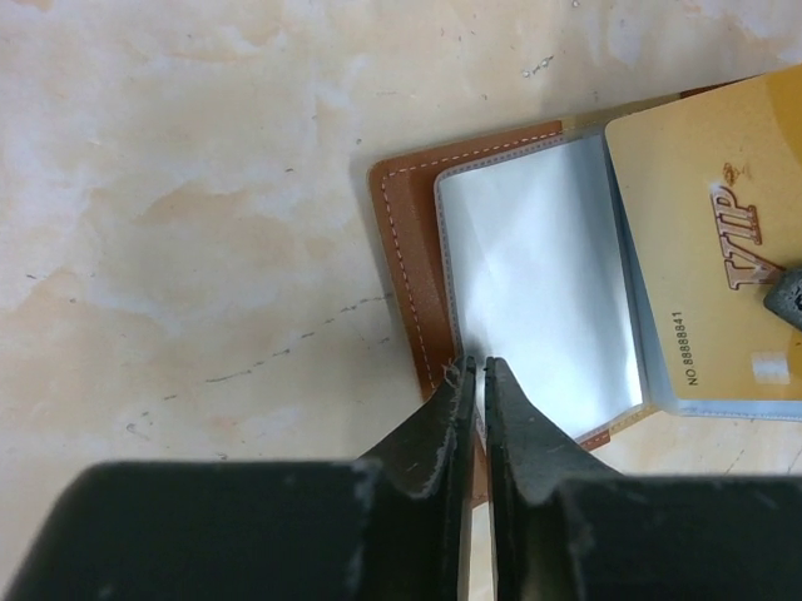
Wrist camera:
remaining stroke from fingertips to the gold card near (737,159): 2.5cm
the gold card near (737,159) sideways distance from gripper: 6.1cm right
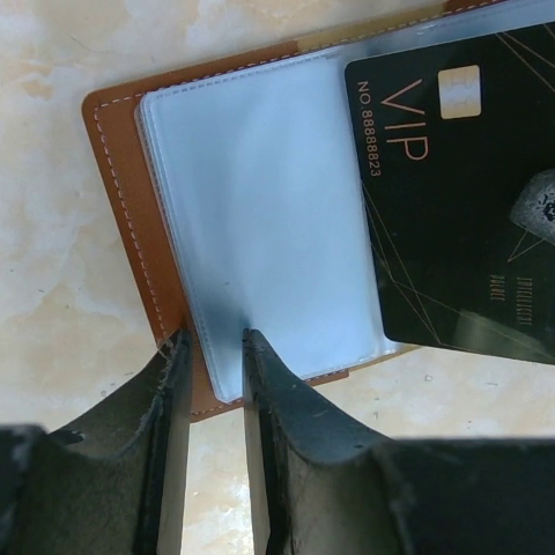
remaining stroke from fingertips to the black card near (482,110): 1.9cm
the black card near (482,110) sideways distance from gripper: 6.0cm right
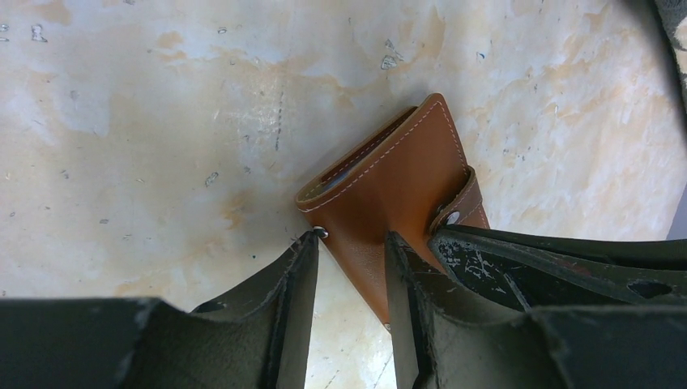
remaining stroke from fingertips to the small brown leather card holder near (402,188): 1.9cm
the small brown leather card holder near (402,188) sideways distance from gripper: 2.3cm right
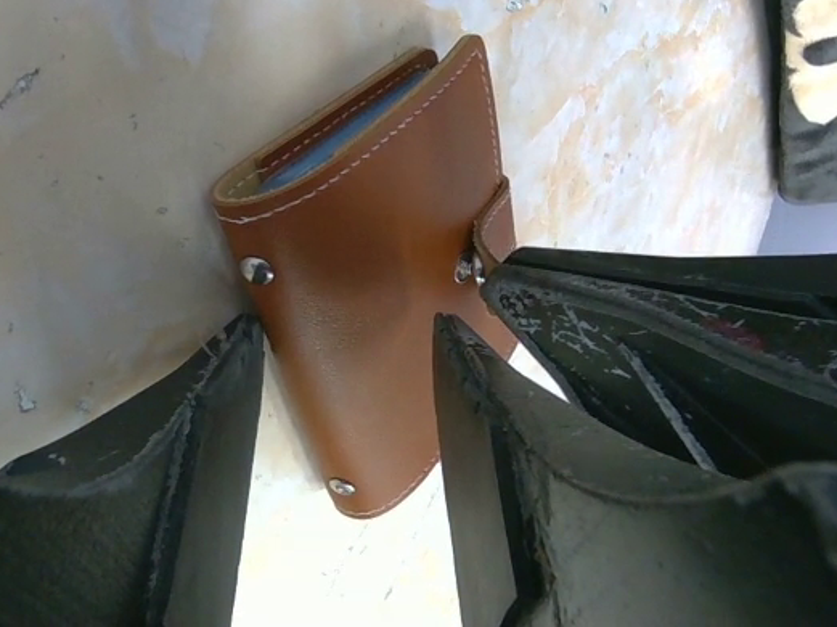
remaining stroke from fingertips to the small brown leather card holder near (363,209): 1.4cm
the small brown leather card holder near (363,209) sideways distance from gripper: 0.4cm right
